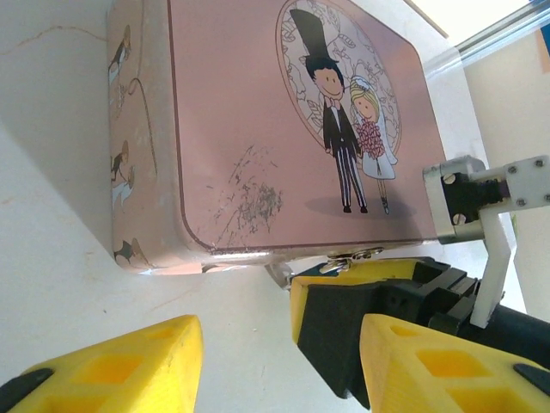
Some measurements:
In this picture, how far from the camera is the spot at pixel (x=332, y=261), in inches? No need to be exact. The depth is 8 in.
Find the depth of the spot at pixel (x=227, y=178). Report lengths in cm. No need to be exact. 13 cm.
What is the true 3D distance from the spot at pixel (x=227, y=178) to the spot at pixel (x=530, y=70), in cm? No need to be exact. They're about 78 cm apart.
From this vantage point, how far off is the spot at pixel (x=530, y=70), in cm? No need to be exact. It's 66 cm away.
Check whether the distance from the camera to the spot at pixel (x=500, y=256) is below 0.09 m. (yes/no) no
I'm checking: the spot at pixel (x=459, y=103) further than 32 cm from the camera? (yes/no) yes
